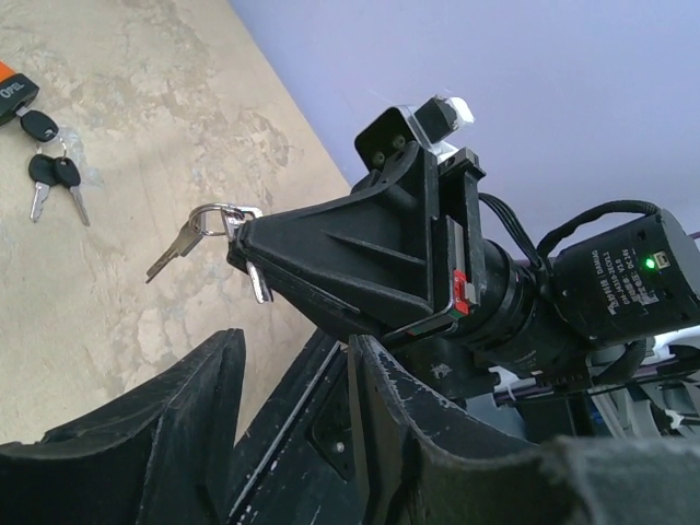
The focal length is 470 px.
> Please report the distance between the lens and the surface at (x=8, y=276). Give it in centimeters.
29.3 cm
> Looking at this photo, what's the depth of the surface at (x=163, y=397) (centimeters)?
8.7 cm
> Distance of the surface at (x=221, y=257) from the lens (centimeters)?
44.5 cm
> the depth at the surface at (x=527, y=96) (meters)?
0.592 m
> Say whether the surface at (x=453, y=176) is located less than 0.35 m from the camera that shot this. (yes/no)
yes
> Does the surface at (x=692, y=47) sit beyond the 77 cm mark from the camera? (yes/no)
no
